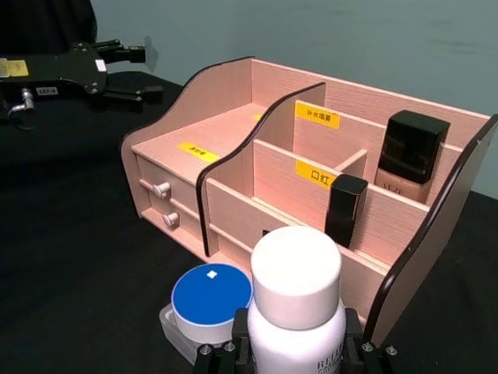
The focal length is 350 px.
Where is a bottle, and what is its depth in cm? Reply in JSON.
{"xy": [296, 304], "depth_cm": 11.8}
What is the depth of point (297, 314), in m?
0.122
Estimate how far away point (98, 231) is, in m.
0.359
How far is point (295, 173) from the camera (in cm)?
28.8
